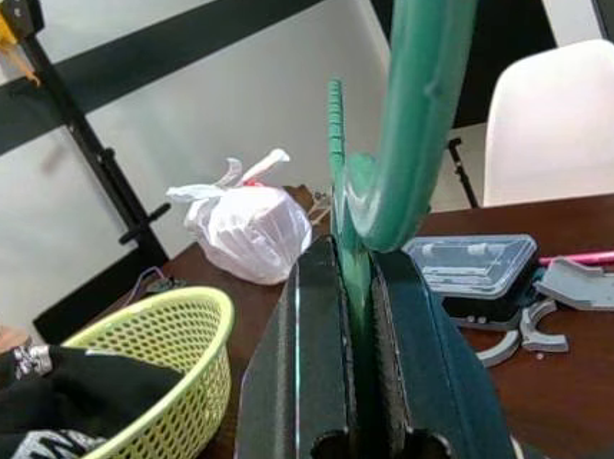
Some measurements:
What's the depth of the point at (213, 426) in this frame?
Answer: about 23 inches
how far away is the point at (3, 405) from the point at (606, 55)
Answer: about 42 inches
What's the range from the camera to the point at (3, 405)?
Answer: about 21 inches
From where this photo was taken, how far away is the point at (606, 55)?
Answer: about 40 inches
